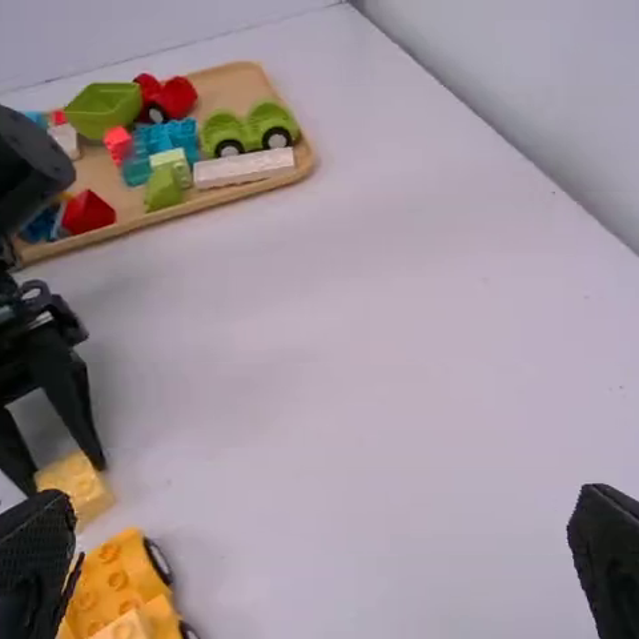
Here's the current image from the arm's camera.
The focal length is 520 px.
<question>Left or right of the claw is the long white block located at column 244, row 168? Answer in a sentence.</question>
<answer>For alignment with the long white block located at column 244, row 168, the direction of travel is left.</answer>
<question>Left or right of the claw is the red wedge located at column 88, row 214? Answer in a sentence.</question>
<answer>For alignment with the red wedge located at column 88, row 214, the direction of travel is left.</answer>
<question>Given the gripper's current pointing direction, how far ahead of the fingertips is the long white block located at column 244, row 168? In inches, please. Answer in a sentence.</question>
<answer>In the pointing direction, the distance still to close between the jaws and the long white block located at column 244, row 168 is 17.2 in.</answer>
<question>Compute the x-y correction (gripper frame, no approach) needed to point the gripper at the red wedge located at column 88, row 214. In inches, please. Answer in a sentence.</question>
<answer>To center the red wedge located at column 88, row 214 on the tool axis, the gripper moves 8.1 in left and 1.5 in down.</answer>
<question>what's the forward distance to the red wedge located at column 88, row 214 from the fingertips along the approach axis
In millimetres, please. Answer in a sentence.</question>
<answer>Projected onto the approach axis, the distance from the fingertips to the red wedge located at column 88, row 214 comes to 378 mm.</answer>
